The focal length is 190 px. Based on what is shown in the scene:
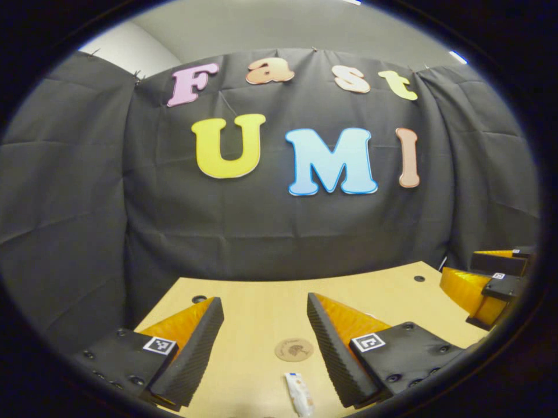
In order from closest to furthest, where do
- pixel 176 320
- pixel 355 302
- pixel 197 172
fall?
pixel 176 320 < pixel 355 302 < pixel 197 172

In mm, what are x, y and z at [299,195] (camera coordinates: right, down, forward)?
(94, -67, 829)

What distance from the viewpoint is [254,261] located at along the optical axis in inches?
32.76

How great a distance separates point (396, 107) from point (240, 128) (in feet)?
3.309

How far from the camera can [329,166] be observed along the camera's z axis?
32.18 inches

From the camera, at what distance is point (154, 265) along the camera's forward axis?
835 mm

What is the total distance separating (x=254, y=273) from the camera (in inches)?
32.91

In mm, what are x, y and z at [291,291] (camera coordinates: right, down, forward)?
(53, 355, 633)

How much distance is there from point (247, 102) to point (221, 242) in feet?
2.727

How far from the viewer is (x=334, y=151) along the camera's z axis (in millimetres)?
815

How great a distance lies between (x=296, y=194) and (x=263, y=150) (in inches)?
10.92

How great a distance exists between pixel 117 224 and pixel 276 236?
3.127 ft

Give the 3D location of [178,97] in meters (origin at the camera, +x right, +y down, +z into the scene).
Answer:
(-0.611, -0.803, 0.823)

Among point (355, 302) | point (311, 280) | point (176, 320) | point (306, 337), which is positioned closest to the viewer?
point (176, 320)

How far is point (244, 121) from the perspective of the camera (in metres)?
0.812

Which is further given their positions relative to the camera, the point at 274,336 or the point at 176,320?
the point at 274,336

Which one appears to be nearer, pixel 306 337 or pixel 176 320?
pixel 176 320

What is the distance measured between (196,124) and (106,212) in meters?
0.767

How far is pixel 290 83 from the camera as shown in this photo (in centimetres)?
78.9

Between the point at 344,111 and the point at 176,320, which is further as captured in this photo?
the point at 344,111

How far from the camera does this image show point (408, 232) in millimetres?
877

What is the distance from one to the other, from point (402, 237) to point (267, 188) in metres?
0.819

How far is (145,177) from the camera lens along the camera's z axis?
812 mm
